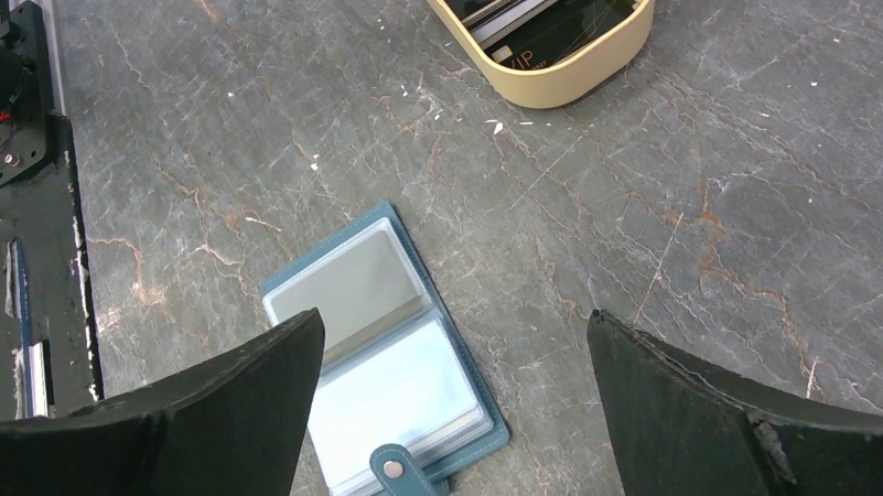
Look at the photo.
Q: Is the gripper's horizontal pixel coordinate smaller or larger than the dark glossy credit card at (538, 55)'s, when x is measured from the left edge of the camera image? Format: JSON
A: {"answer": "smaller"}
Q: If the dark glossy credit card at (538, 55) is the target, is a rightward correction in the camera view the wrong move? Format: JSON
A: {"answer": "no"}
